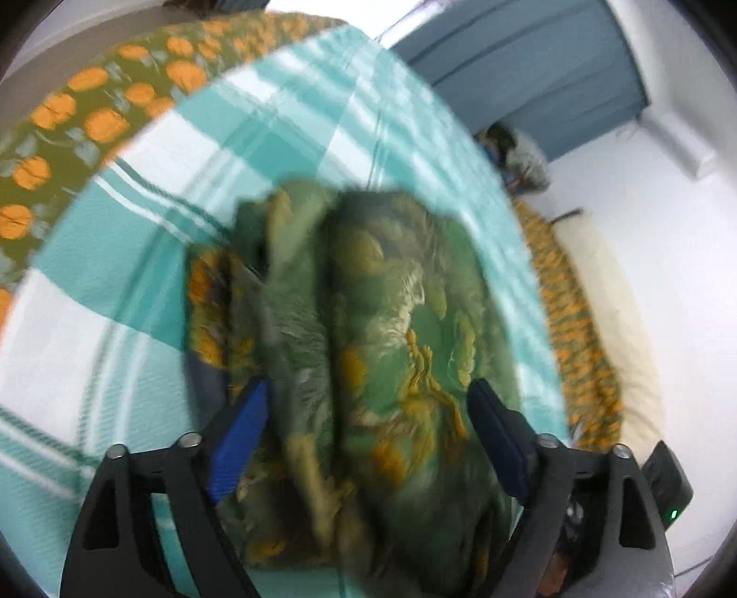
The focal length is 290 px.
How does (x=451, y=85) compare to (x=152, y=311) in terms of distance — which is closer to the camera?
(x=152, y=311)

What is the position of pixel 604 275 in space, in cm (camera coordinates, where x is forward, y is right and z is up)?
(127.4, 139.8, 14.6)

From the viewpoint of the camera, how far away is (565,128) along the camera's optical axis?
5.774ft

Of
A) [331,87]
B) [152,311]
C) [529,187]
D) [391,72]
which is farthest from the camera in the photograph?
[529,187]

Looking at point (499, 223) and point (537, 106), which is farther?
point (537, 106)

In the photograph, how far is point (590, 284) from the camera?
131.0cm

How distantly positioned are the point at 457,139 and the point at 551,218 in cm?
136.2

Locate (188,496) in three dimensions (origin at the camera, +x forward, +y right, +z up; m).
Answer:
(0.047, -0.044, -0.048)

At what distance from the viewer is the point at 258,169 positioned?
0.221m

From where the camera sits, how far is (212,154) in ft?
0.615

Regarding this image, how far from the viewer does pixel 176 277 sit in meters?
0.143

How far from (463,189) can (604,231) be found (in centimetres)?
152.7

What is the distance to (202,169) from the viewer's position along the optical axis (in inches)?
6.98

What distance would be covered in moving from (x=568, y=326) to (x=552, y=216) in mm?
1207

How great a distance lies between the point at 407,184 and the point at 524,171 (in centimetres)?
215.9

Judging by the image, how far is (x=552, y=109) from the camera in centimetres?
164.3

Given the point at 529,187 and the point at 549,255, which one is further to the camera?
the point at 529,187

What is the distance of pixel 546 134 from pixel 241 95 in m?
2.655

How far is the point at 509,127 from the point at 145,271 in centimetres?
261.5

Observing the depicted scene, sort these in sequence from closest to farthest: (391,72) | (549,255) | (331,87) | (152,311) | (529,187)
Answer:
(152,311) → (331,87) → (391,72) → (549,255) → (529,187)

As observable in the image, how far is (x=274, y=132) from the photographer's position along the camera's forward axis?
0.254m

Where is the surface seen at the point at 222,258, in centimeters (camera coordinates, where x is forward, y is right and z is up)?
(16.2, -9.1, 2.6)

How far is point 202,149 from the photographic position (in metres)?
0.182
